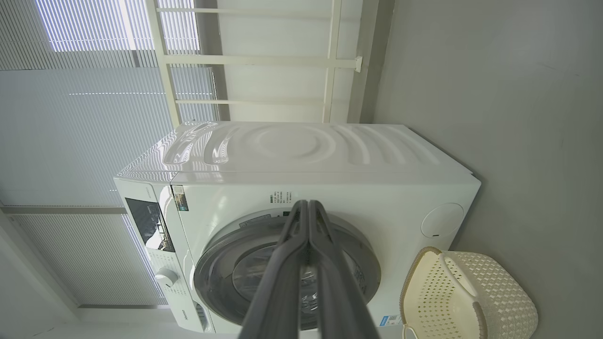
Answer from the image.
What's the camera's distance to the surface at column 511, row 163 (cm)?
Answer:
It's roughly 46.0 centimeters from the lens.
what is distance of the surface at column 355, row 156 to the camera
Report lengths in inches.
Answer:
Around 22.7 inches.
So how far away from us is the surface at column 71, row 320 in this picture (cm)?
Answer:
Roughly 207.1 centimeters.
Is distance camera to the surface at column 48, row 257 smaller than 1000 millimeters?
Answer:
No
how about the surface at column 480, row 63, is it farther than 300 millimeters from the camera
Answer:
Yes
